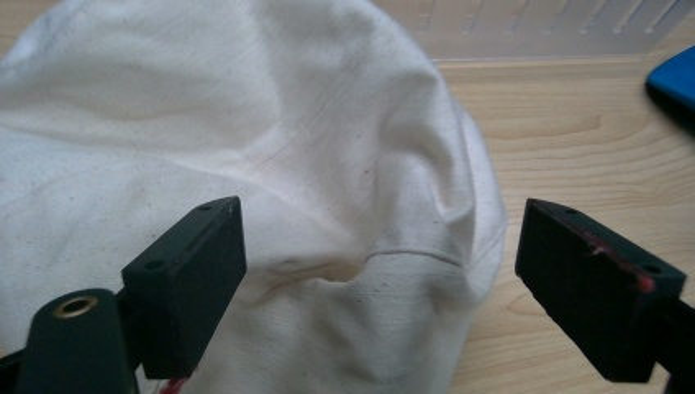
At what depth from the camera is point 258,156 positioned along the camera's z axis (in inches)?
8.64

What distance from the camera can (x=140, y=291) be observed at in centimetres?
6.5

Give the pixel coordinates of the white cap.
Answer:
[246,123]

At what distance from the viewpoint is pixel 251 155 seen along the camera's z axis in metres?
0.22

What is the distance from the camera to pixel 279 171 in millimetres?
218
